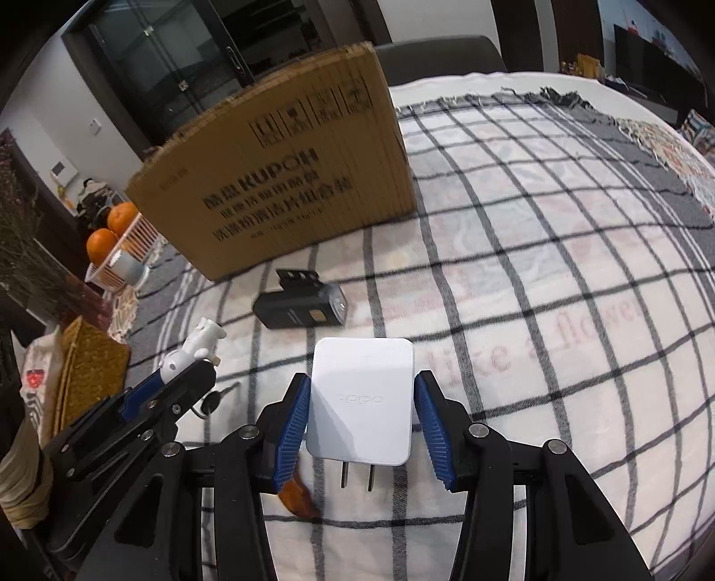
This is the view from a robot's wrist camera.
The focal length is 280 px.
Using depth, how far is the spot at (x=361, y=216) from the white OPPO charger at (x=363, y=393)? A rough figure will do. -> About 7 in.
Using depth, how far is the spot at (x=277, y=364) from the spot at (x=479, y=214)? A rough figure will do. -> About 8 in.
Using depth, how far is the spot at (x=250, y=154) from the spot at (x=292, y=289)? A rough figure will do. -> About 4 in.
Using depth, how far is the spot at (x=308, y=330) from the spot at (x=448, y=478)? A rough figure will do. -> About 6 in.
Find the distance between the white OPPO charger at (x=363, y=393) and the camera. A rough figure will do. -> Somewhere near 4 in.
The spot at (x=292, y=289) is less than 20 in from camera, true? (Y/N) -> Y.
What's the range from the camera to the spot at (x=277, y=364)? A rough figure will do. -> It's about 8 in away.
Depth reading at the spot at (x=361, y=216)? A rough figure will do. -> The depth is 9 in.
